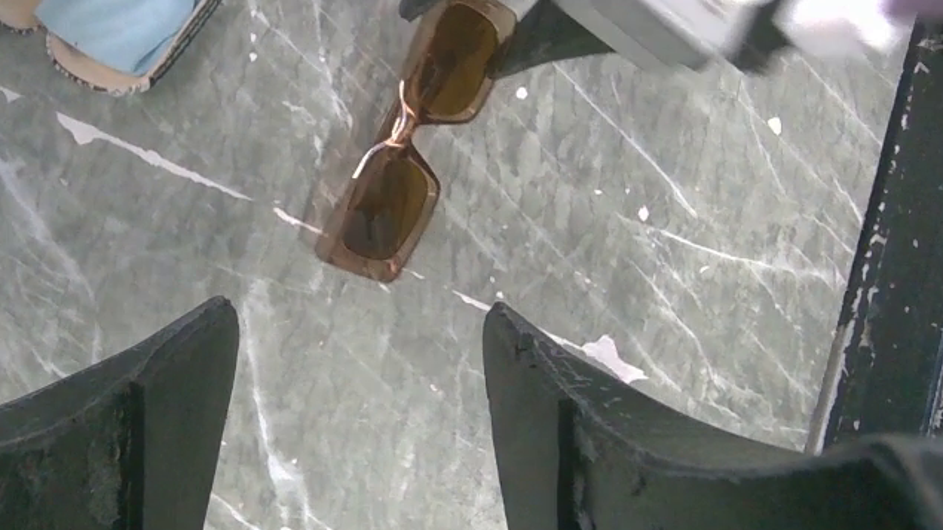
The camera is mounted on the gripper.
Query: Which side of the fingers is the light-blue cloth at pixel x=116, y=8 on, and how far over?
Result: Best guess: 125 mm left.
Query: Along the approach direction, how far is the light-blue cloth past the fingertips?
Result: Estimated 197 mm.
